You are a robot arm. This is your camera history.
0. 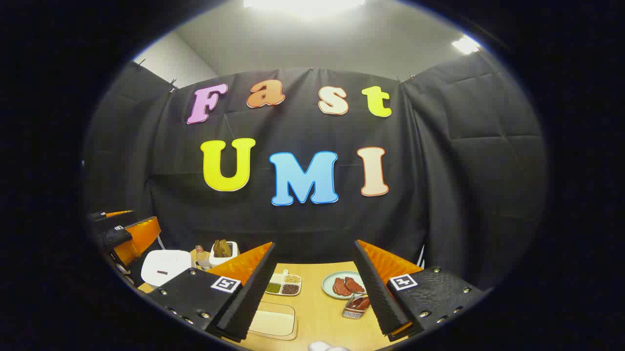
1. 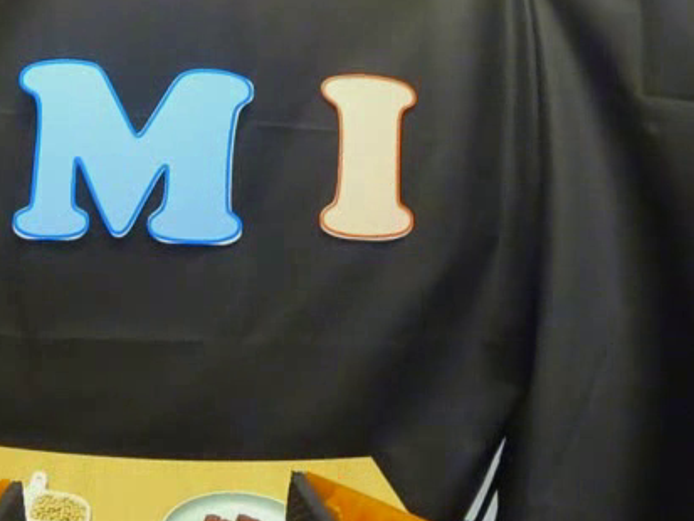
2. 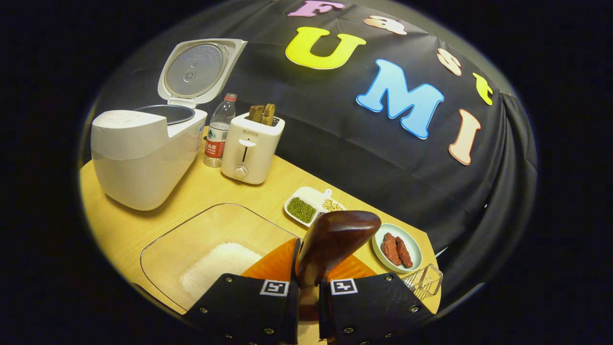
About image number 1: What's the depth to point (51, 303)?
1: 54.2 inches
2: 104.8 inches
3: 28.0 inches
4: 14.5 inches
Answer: 3
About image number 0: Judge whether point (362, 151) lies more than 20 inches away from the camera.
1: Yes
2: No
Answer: 1
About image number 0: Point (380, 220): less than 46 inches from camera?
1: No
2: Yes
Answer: 2
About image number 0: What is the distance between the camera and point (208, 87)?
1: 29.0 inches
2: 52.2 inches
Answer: 1
